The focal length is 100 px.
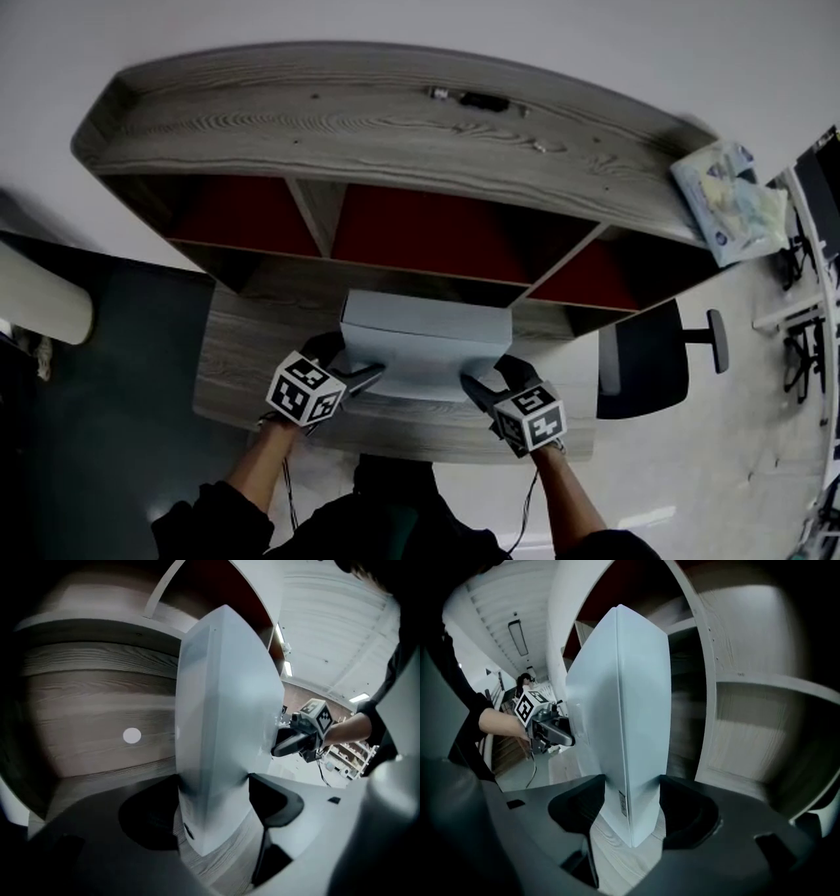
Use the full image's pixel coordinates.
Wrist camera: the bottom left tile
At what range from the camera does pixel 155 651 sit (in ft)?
0.543

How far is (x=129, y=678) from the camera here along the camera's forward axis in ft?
0.555

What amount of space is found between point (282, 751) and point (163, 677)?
1.089 feet

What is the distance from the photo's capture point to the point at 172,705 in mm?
277

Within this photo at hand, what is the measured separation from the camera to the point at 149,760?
0.977 ft

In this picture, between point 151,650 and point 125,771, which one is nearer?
point 151,650

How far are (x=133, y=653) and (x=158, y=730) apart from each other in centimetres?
21.3

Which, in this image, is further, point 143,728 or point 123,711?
point 143,728

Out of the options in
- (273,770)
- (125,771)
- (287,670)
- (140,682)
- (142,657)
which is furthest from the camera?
(287,670)

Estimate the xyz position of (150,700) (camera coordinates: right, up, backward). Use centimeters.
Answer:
(-15.6, 7.1, -22.7)

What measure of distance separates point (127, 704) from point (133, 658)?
4.22 inches

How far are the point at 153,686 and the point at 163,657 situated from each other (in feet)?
0.247

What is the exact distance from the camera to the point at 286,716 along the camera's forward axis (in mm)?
2050

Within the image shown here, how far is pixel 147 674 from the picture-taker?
191 mm

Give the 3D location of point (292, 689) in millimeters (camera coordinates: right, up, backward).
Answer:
(3912, 1849, -3843)

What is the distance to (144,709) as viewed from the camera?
226mm

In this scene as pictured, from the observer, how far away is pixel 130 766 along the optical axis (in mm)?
256
